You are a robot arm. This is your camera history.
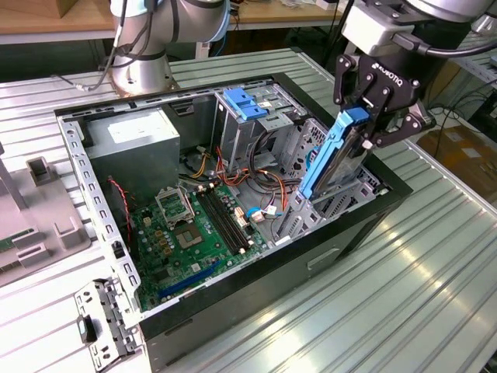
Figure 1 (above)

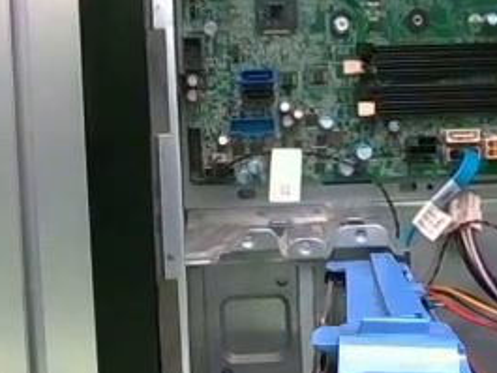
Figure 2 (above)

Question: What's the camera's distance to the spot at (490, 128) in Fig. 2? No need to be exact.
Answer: 365 millimeters.

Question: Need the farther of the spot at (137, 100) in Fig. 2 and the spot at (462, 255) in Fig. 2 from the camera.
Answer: The spot at (462, 255) in Fig. 2.

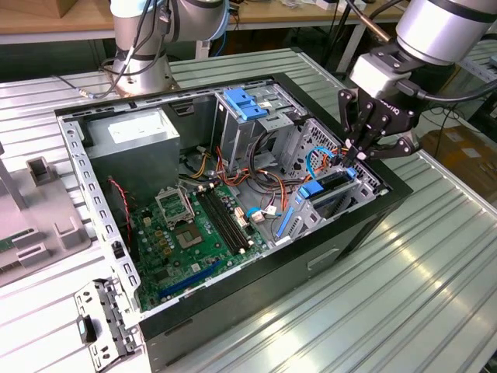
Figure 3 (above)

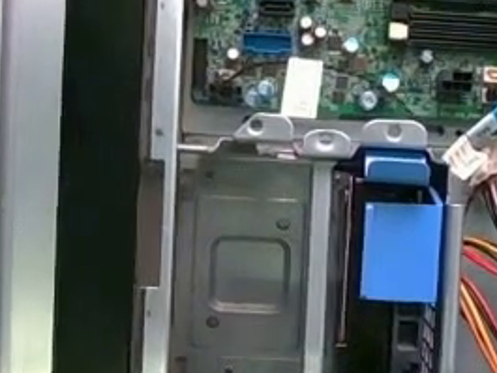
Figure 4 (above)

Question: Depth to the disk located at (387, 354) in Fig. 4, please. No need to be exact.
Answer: 200 millimeters.

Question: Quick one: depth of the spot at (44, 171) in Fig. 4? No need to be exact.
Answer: 366 millimeters.

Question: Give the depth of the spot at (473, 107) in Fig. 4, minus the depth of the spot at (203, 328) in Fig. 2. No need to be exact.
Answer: -70 millimeters.

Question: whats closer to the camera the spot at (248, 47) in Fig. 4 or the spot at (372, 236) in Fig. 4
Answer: The spot at (372, 236) in Fig. 4.

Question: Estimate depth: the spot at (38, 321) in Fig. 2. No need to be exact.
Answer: 411 millimeters.

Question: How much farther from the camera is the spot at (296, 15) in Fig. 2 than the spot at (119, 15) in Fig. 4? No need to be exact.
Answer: 190 millimeters.

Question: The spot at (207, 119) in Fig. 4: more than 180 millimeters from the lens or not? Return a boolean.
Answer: True

